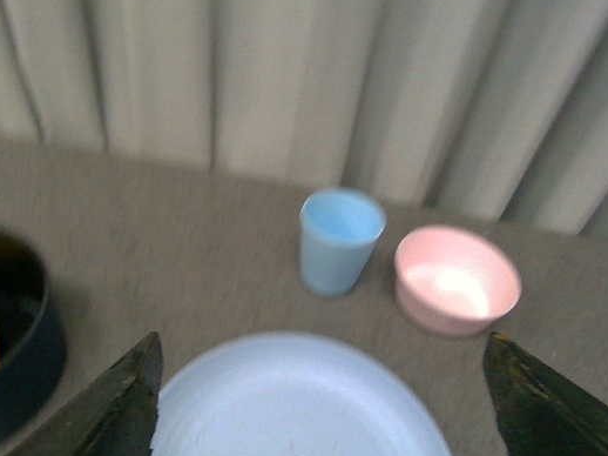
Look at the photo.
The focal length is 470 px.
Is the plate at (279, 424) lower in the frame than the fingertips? Yes.
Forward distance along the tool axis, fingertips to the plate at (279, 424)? The plate at (279, 424) is 16 centimetres ahead.
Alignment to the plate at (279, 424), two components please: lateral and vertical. 1 centimetre left and 23 centimetres down, then it's aligned.
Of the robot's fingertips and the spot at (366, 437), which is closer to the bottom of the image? The spot at (366, 437) is nearer the bottom of the image than the robot's fingertips.
